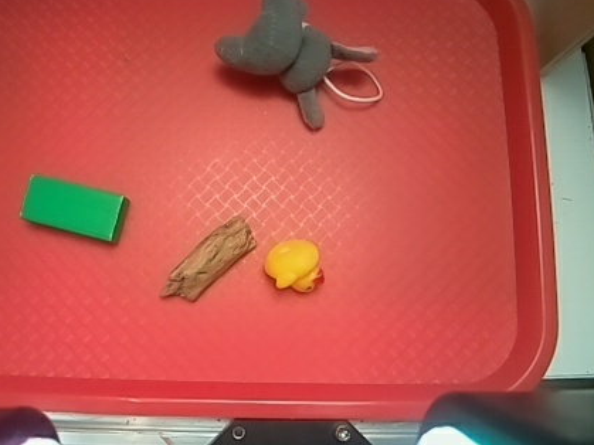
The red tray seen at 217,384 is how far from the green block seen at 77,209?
14.0 centimeters
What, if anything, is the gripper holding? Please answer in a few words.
Nothing at all
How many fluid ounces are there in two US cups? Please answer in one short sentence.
There are 16 US fluid ounces in two US cups.
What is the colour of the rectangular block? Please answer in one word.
Green
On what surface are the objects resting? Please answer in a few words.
A red textured tray
